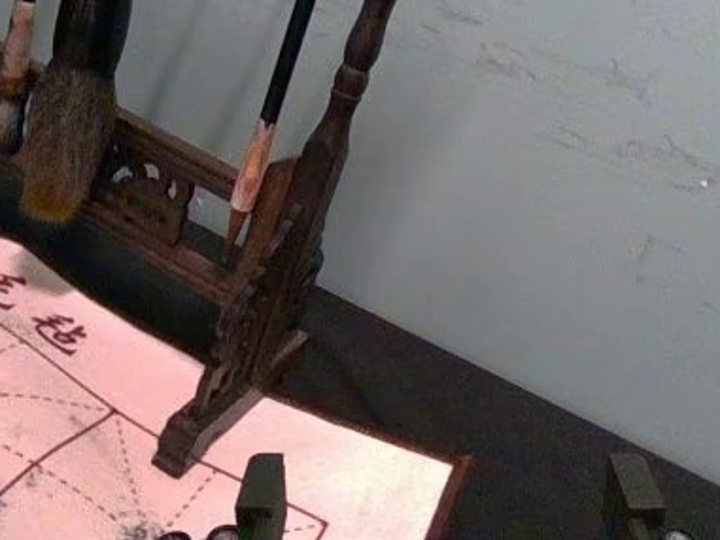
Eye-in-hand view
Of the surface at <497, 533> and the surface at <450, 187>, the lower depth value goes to the surface at <497, 533>.
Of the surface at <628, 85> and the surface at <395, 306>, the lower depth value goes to the surface at <628, 85>.
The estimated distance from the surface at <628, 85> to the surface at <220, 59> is 22.7 cm.
